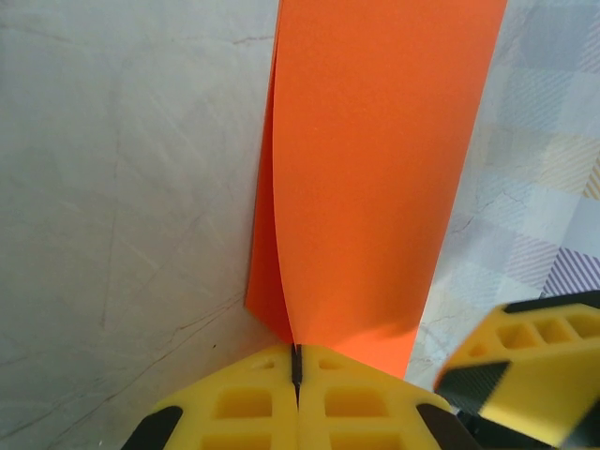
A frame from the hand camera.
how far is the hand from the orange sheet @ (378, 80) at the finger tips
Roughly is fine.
Approx. 8 cm.
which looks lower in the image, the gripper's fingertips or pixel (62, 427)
Pixel (62, 427).
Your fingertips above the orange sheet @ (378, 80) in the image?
No.
